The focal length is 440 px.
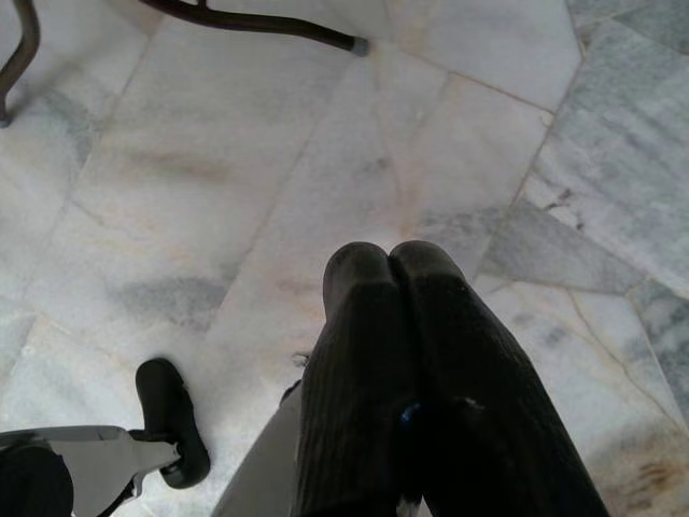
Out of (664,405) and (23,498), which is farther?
(664,405)

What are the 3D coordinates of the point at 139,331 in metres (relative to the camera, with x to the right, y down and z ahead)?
(-0.319, 0.118, 0.667)

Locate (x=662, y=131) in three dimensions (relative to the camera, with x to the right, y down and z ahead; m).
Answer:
(0.467, -0.181, 0.636)

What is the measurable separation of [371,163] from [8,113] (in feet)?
1.993

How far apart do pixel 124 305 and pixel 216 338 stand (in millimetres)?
159

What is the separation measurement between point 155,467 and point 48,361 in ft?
0.999

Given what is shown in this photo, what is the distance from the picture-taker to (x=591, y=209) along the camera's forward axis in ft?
2.090

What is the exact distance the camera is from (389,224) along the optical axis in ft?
2.135

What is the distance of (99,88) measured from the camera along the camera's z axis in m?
0.705

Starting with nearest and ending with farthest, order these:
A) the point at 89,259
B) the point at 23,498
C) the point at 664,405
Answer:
the point at 23,498
the point at 664,405
the point at 89,259

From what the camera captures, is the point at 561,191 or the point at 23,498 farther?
the point at 561,191

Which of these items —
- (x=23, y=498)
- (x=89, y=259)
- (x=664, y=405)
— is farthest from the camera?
(x=89, y=259)

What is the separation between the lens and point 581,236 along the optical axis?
0.636 meters

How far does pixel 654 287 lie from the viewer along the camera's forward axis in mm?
622

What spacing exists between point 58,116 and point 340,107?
1.537 feet

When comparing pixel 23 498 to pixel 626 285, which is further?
pixel 626 285

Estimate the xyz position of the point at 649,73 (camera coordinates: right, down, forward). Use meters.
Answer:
(0.453, -0.270, 0.642)

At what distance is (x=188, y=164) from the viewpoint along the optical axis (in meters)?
0.680

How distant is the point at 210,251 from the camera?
0.666 m

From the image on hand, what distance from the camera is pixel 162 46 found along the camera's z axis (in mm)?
699

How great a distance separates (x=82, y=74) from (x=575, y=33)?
31.01 inches

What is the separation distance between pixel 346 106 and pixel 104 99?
0.396 metres

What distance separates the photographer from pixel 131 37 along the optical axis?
0.706 m
